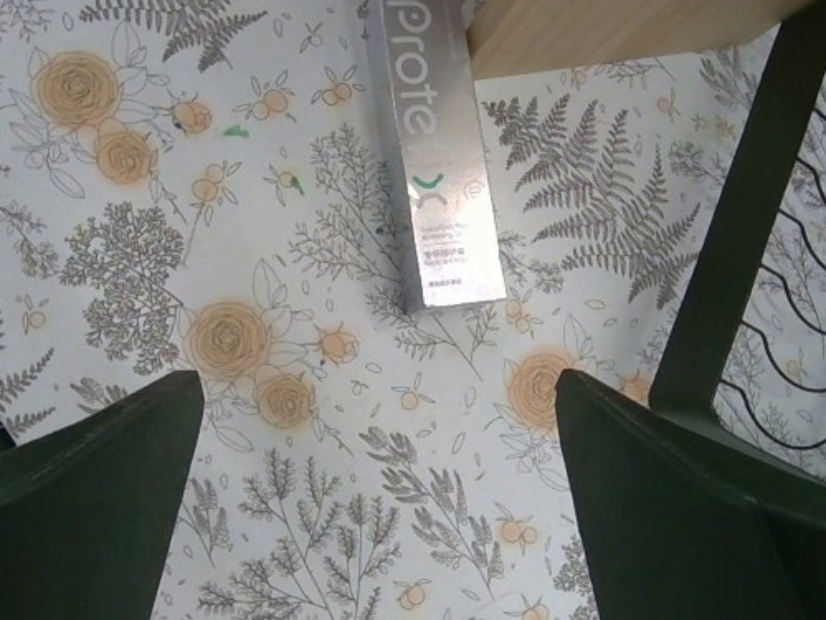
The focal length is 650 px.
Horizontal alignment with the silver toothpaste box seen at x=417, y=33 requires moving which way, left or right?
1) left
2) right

2)

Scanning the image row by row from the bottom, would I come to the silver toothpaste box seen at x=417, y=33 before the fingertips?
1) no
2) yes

1)

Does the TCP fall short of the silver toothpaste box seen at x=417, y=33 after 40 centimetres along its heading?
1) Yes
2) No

2)

